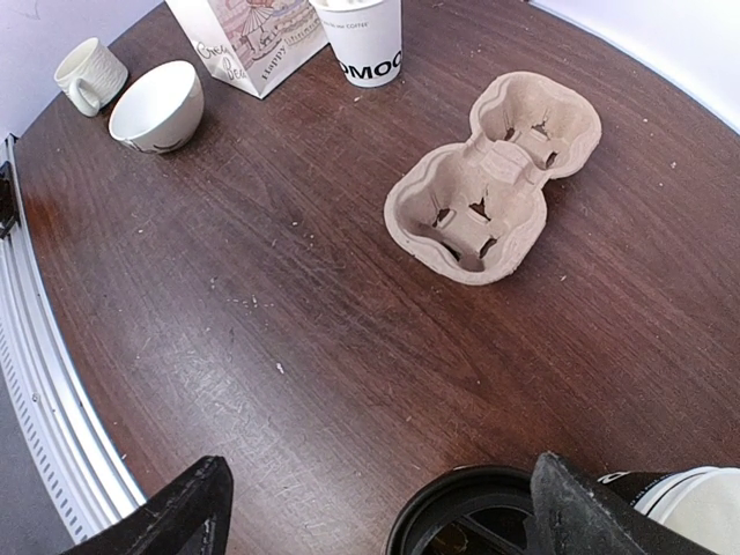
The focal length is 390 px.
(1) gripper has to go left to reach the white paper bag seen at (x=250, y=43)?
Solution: Yes.
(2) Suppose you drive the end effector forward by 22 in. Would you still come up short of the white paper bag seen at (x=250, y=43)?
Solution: No.
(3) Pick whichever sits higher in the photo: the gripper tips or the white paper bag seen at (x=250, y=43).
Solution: The white paper bag seen at (x=250, y=43).
